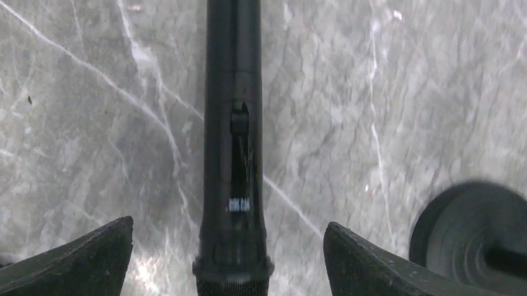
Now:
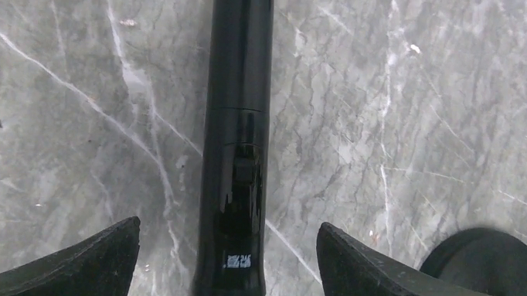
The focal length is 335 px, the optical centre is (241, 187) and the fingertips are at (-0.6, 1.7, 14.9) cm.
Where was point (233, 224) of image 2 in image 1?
[232, 172]
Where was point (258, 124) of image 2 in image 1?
[251, 83]
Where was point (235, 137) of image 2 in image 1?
[231, 96]
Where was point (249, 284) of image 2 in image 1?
[249, 225]
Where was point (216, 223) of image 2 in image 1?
[217, 173]
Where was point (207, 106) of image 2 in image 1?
[206, 75]
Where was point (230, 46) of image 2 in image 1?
[223, 17]
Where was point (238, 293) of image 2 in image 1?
[240, 233]
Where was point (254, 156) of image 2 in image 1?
[248, 111]
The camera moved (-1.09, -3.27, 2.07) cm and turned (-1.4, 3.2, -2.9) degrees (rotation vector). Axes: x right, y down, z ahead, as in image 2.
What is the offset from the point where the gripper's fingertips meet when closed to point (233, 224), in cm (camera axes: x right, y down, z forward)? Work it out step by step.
Same point in image 1: (232, 172)
Lens distortion: small
Corrected for the turn = (232, 172) rotated by (1.4, -3.2, 2.9) degrees = (214, 163)
Disparity in y = 163 - 224 = -61 px
Pixels from centre = 163 - 187 = -24 px
Depth = (focal length * move down - pixels from centre * move ahead) / disparity = (335 * (-3.27) - (-24) * 2.07) / (-61) = (-1095.45 - (-49.68)) / (-61) = -1045.77 / (-61) = 17.1 cm
Right of the camera = (x - centre x) * depth / focal length = (233 - 241) * 17.1 / 335 = -0.4 cm
Down from the camera = (y - centre y) * depth / focal length = (224 - 187) * 17.1 / 335 = 1.9 cm
From the fingertips = (right, down, depth) - fingertips = (-0.4, 1.9, 17.1) - (-0.6, 1.7, 14.9) = (0.2, 0.2, 2.2) cm
Between the fingers? no
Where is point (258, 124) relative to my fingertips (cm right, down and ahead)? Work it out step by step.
Same point in image 1: (251, 83)
Lens distortion: small
Corrected for the turn = (251, 83) rotated by (1.4, -3.2, 2.9) degrees = (238, 74)
Disparity in y = 74 - 124 = -50 px
Pixels from centre = 74 - 187 = -113 px
Depth = (focal length * move down - pixels from centre * move ahead) / disparity = (335 * (-3.27) - (-113) * 2.07) / (-50) = (-1095.45 - (-233.91)) / (-50) = -861.54 / (-50) = 17.2 cm
Right of the camera = (x - centre x) * depth / focal length = (258 - 241) * 17.2 / 335 = 0.9 cm
Down from the camera = (y - centre y) * depth / focal length = (124 - 187) * 17.2 / 335 = -3.2 cm
From the fingertips = (right, down, depth) - fingertips = (0.9, -3.2, 17.2) - (-0.6, 1.7, 14.9) = (1.5, -4.9, 2.3) cm
Between the fingers? no
